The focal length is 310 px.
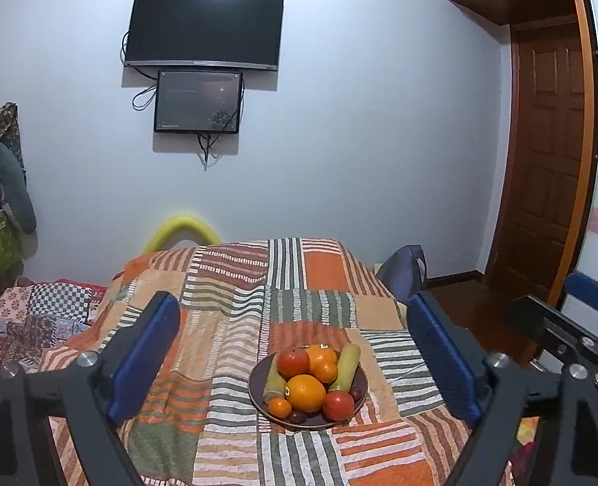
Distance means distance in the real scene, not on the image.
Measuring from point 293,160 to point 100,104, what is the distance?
1.01 meters

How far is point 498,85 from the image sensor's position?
1733 mm

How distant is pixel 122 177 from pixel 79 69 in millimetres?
602

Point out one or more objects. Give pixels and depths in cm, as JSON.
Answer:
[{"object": "patchwork blanket", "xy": [243, 288], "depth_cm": 74.6}]

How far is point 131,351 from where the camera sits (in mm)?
89

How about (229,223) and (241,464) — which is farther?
(229,223)

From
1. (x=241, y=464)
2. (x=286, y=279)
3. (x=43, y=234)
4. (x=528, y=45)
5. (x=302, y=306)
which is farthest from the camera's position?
(x=528, y=45)

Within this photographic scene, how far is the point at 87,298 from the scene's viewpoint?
2.660ft

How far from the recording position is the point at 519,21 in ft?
4.45

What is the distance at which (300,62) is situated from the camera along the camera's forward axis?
1357 millimetres

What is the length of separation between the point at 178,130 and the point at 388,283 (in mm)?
1338

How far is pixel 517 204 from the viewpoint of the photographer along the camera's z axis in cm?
180.8

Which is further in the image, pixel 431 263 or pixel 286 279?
pixel 431 263

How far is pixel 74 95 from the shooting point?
1.09 metres

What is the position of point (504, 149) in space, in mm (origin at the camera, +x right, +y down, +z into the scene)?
(1517, -637, 1856)

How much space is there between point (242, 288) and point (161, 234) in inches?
34.85

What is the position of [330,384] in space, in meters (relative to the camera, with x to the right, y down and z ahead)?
(0.050, 0.225, 0.457)

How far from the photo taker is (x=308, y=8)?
1256 mm
